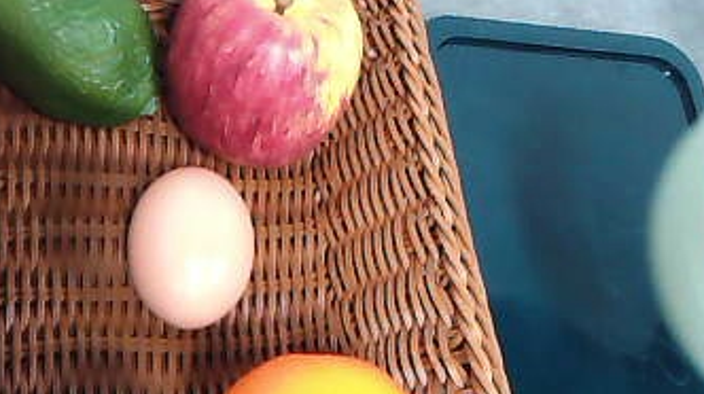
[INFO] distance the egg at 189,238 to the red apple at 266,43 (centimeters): 7.1
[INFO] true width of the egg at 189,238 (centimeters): 4.3
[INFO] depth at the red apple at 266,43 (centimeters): 32.7
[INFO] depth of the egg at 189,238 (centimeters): 32.3
